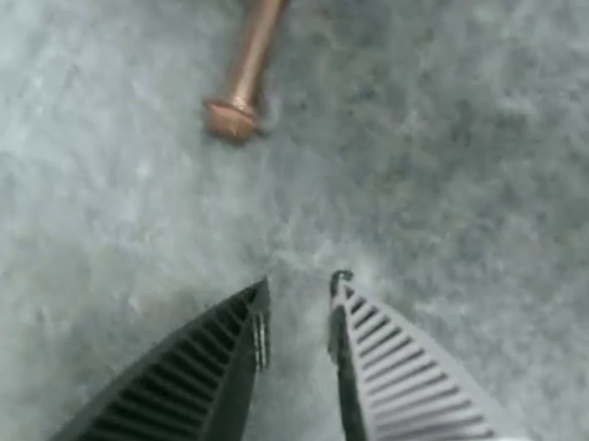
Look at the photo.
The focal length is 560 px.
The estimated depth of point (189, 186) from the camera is 7.0 inches.
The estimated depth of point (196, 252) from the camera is 6.9 inches.
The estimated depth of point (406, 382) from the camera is 3.7 inches.
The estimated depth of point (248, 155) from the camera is 6.7 inches.
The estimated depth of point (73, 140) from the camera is 7.6 inches.
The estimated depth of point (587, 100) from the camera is 5.3 inches.
